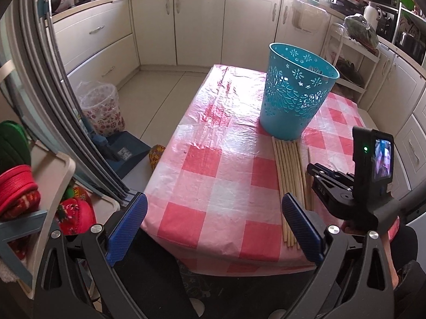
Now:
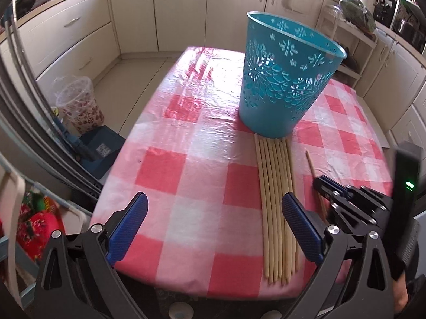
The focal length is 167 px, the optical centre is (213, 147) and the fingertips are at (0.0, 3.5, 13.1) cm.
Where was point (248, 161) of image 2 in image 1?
[268, 156]
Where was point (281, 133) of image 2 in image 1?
[292, 137]
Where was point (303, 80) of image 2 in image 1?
[307, 95]
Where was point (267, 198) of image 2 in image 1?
[283, 183]
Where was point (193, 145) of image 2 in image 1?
[226, 143]
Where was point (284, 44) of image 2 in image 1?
[295, 71]
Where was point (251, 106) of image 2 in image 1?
[270, 115]
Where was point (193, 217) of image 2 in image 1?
[229, 194]
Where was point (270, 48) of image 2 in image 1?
[285, 73]
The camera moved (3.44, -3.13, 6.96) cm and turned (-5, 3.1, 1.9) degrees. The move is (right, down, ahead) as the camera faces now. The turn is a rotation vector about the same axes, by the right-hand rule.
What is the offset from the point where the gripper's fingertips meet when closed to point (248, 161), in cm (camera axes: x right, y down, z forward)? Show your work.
In image 1: (268, 156)
Lens distortion: small
Without the rotation = (268, 156) rotated by (5, -3.1, -1.9) degrees = (258, 140)
Disparity in y = 140 - 161 = -21 px
Pixels from centre = 140 - 147 = -7 px
Depth = (focal length · move down - pixels from centre · move ahead) / disparity = (167 · (-3.13) - (-7) · 6.96) / (-21) = (-522.71 - (-48.72)) / (-21) = -473.99 / (-21) = 22.6 cm
Right of the camera = (x - centre x) · depth / focal length = (248 - 213) · 22.6 / 167 = 4.7 cm
Down from the camera = (y - centre y) · depth / focal length = (161 - 147) · 22.6 / 167 = 1.9 cm
Offset = (right, down, depth) - fingertips = (4.7, 1.9, 22.6) - (0.0, 3.5, 13.1) = (4.7, -1.6, 9.5) cm
If I closed now, would that point be between the fingertips? no
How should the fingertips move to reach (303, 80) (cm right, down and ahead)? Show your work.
In image 1: (307, 95)
Lens distortion: too large to triangulate
Depth ≈ 14.6 cm
Right of the camera ≈ 9.3 cm
Down from the camera ≈ -7.0 cm
Offset = (right, down, depth) - fingertips = (9.3, -7.0, 14.6) - (0.0, 3.5, 13.1) = (9.3, -10.5, 1.5) cm
If I closed now, would that point be between the fingertips? no
